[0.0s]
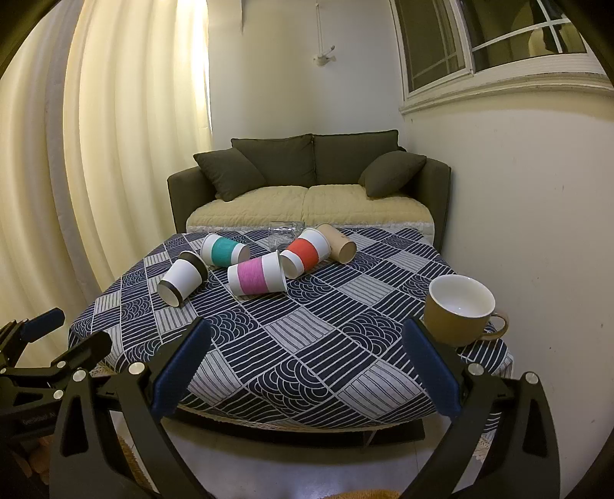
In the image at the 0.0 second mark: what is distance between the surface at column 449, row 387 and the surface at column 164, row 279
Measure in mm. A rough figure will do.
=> 425
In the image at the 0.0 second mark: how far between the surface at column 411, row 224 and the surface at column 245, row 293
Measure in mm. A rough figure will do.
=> 794
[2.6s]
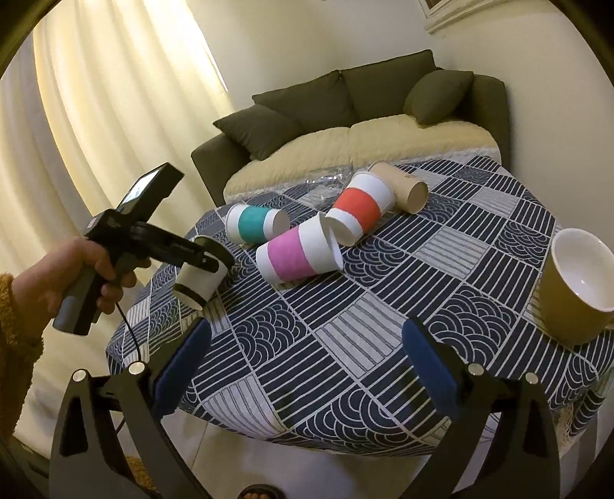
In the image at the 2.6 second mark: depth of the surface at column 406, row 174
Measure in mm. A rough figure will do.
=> 309
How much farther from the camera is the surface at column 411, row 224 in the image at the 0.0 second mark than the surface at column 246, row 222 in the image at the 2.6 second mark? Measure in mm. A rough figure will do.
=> 552
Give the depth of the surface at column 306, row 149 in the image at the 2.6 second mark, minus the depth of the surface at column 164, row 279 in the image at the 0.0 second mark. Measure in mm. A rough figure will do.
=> 569
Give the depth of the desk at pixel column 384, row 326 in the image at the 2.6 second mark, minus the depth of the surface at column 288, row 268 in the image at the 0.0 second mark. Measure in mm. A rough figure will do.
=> -227
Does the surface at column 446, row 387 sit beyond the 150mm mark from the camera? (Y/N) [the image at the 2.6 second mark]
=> N
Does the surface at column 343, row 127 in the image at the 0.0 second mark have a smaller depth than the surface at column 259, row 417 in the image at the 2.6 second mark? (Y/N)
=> N
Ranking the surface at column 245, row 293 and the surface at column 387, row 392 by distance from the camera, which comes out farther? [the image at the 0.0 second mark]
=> surface at column 245, row 293
